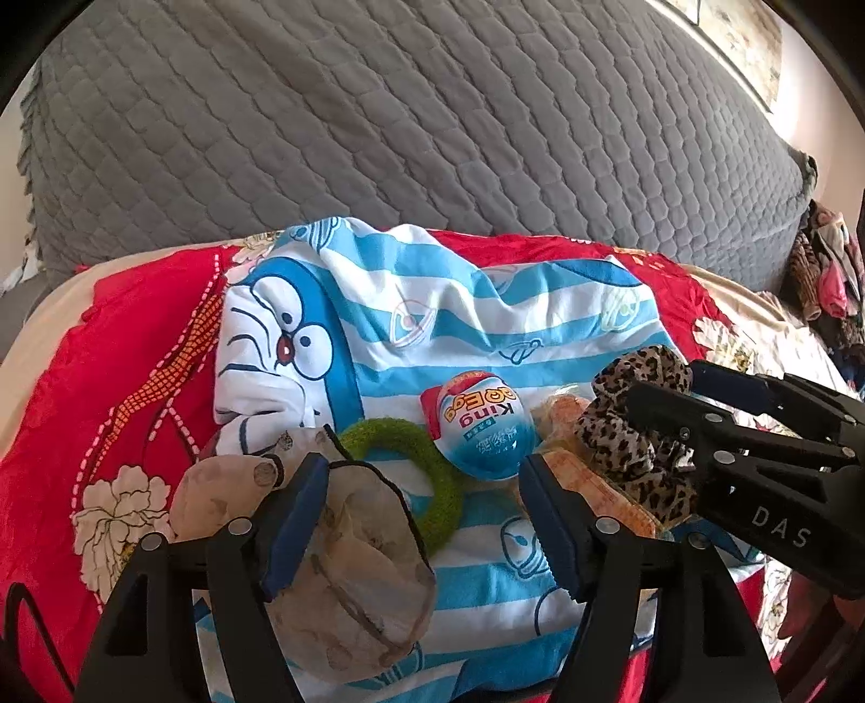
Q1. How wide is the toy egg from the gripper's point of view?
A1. 4.8 centimeters

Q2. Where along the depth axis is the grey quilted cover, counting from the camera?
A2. 33.0 centimeters

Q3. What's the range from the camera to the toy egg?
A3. 15.1 centimeters

